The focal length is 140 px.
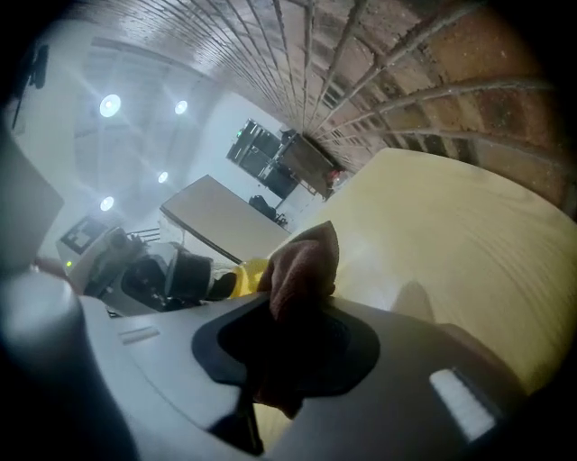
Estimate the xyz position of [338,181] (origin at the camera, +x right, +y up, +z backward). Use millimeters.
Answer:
(501, 433, -1291)

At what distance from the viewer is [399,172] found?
0.686ft

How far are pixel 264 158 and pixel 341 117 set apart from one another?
513.0 centimetres

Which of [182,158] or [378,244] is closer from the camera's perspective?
[378,244]

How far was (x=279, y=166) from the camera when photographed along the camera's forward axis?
4.985 metres

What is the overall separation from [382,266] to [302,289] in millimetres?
126

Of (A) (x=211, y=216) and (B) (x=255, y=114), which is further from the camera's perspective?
(B) (x=255, y=114)

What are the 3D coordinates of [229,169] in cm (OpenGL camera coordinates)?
(-232.6, 214.9, -489.3)

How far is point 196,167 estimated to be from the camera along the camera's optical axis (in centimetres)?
466.0

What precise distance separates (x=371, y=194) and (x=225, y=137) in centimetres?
567.2

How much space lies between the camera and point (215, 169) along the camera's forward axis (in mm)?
4849

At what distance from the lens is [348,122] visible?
0.373 metres

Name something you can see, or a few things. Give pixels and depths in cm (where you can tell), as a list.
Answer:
- bottle (249,274)
- dark brown cloth (302,264): 9.3 cm

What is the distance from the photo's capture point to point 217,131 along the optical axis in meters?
4.101

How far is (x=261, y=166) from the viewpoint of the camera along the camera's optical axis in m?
5.068

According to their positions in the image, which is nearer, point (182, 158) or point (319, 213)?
point (319, 213)

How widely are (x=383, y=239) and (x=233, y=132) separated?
5.672 metres

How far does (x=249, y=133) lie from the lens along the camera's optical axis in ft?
14.349
